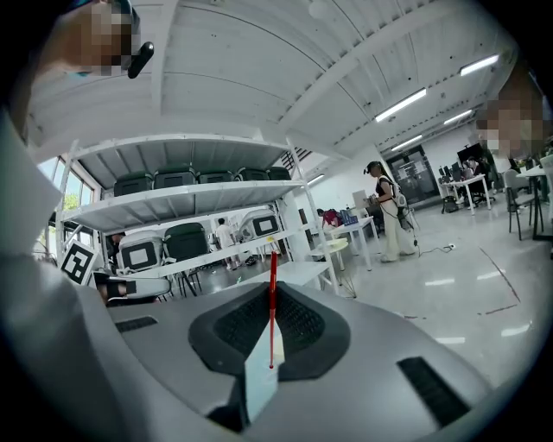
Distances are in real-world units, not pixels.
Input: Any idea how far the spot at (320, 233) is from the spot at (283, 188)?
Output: 0.58 m
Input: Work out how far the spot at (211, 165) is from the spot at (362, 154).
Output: 4.35 m
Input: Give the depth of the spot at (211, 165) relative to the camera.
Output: 1.19 m
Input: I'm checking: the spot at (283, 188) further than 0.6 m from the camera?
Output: Yes
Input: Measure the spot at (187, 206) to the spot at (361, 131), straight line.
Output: 4.03 m
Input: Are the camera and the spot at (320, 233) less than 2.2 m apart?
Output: Yes
